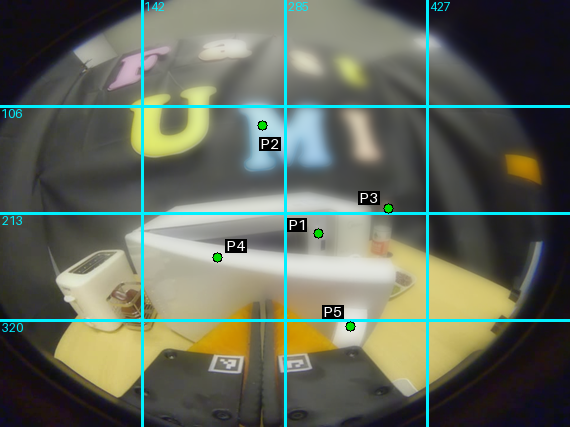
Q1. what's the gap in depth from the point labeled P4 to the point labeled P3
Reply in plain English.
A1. About 42 centimetres further away.

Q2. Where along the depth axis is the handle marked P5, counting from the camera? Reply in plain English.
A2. Somewhere near 11 centimetres.

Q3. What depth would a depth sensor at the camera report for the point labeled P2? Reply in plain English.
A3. 65 centimetres or so.

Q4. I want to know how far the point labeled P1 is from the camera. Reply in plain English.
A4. Approximately 32 centimetres.

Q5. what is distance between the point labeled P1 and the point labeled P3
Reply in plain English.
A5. Somewhere around 39 centimetres.

